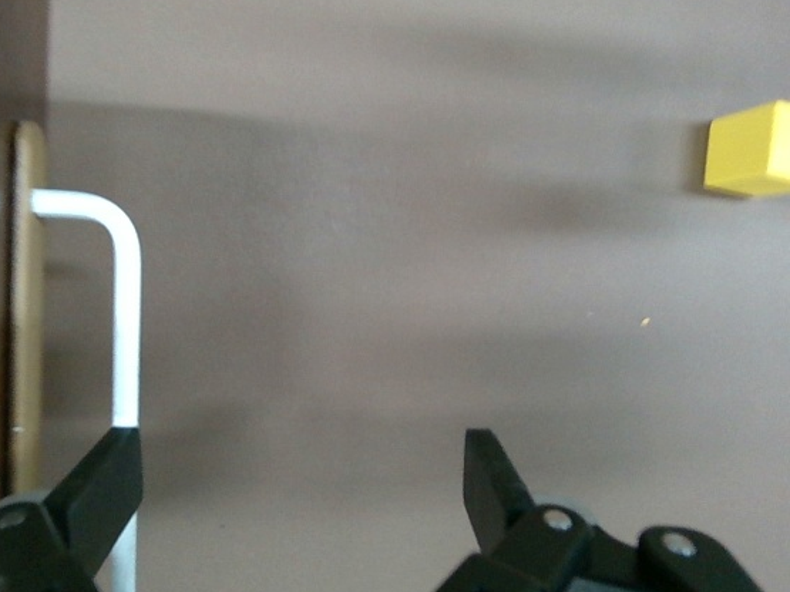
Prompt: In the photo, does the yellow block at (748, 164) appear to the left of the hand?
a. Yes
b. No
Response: b

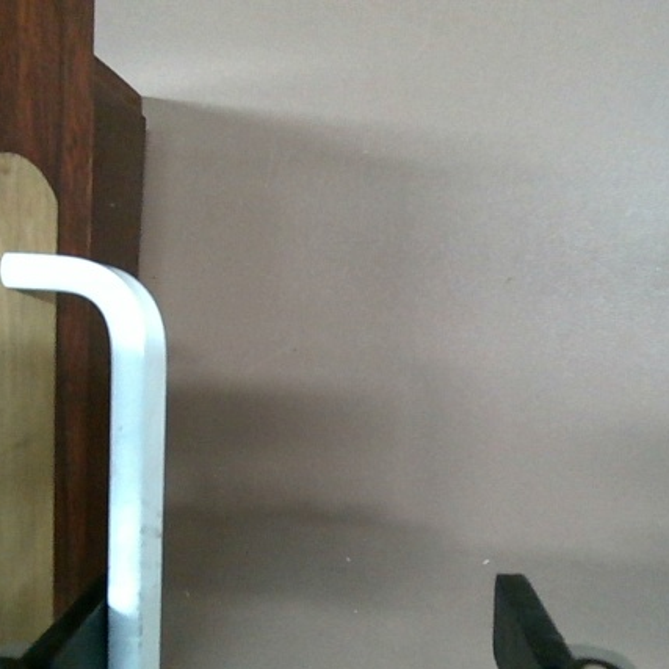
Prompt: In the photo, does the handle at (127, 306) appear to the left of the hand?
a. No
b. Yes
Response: b

